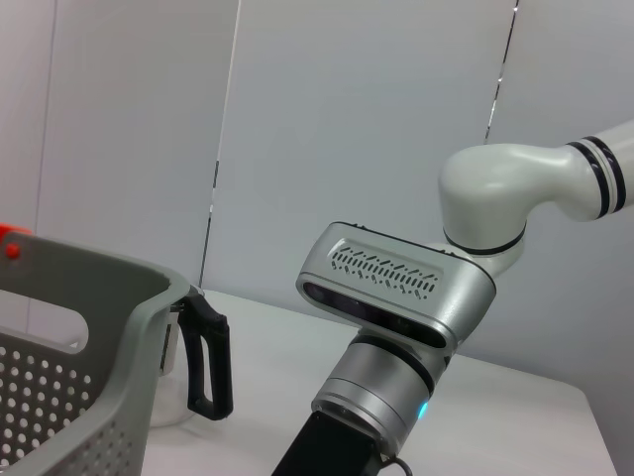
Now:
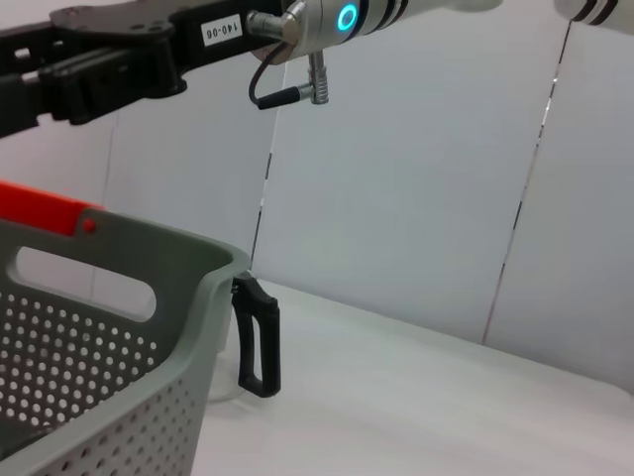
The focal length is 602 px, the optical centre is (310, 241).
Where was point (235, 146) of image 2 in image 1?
[179, 155]
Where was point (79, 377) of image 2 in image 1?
[9, 415]
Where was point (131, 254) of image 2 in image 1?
[60, 281]
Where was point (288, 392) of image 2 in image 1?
[241, 412]
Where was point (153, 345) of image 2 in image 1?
[87, 379]
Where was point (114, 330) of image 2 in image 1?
[44, 363]
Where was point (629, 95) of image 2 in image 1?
[571, 96]
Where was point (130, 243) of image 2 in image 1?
[58, 269]
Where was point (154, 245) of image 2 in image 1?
[84, 270]
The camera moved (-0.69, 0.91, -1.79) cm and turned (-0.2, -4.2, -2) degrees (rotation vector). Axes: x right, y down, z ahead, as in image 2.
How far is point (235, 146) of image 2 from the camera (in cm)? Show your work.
Same point in image 1: (179, 155)
Lens distortion: small
With the camera's turn undone = (179, 155) rotated by (0.2, 4.2, 2) degrees = (228, 150)
Disparity in x = 228 − 235 = -7 px, too small to triangulate
Estimated depth ≈ 85.1 cm
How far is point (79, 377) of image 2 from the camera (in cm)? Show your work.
Same point in image 1: (9, 415)
Lens distortion: small
With the camera's turn undone = (9, 415) rotated by (0.2, 4.2, 2) degrees = (57, 398)
Disparity in x = 57 − 79 = -22 px
Pixels from centre = 57 − 310 = -253 px
Depth = (focal length × move right − pixels from centre × move ahead) ÷ disparity = (602 × (-0.69) − (-253) × (-1.79)) ÷ (-22) = (-415.38 − 452.87) ÷ (-22) = -868.25 ÷ (-22) = 39.5 cm
